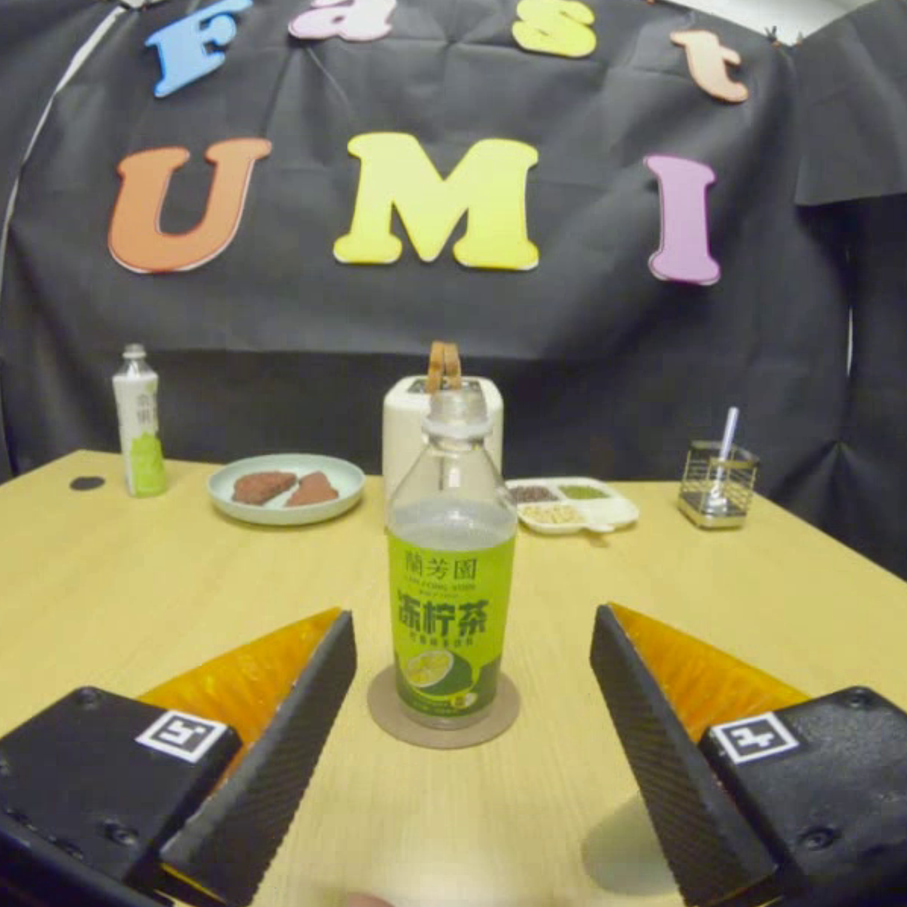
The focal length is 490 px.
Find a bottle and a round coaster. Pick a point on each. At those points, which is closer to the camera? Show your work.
Bottle: at (451, 510), depth ≈ 20.8 cm
Round coaster: at (384, 704), depth ≈ 24.2 cm
Compare the depths: 20.8 < 24.2
Closer to the camera: bottle
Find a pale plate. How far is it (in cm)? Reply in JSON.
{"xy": [269, 514], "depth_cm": 47.8}
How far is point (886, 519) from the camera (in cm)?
71.1
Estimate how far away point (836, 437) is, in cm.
87.5
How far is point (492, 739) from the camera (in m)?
0.218
